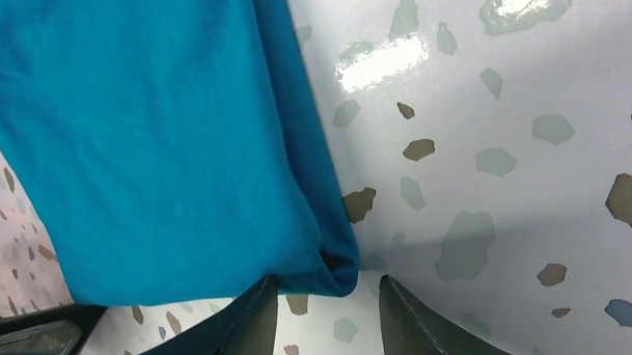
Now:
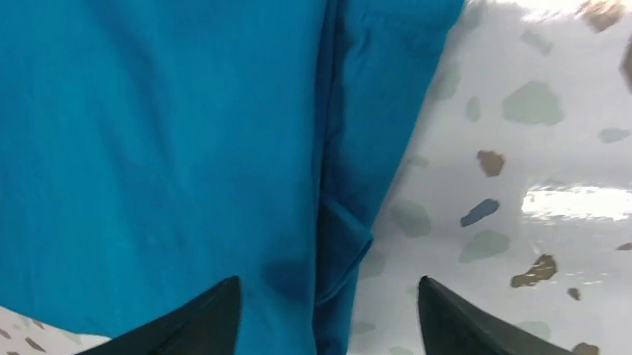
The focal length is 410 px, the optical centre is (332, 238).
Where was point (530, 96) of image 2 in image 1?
out of view
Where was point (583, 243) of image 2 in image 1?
out of view
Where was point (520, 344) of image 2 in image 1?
on the gripper
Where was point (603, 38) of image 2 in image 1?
out of view
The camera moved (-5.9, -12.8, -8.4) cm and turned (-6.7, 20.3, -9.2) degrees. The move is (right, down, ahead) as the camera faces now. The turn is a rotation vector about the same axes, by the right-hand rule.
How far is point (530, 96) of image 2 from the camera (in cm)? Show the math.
Same point in image 1: out of view, so can't triangulate
Depth ≈ 13.8 cm
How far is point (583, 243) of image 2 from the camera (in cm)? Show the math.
Same point in image 1: out of view, so can't triangulate
Depth ≈ 15.2 cm
